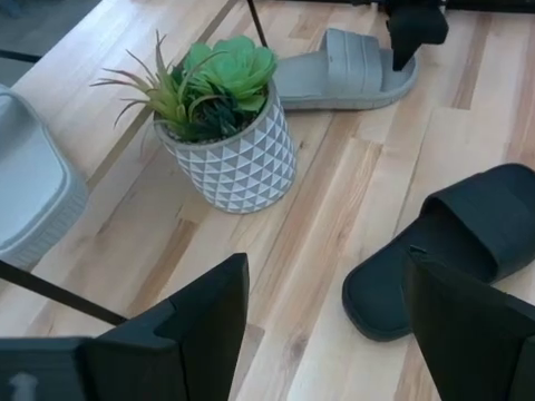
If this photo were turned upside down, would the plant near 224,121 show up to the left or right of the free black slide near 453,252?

right

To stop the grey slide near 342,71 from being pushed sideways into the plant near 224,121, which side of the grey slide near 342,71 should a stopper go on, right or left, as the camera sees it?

left

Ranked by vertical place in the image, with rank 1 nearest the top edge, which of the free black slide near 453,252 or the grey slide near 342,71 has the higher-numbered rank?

the free black slide

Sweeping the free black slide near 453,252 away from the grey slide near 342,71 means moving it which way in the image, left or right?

right

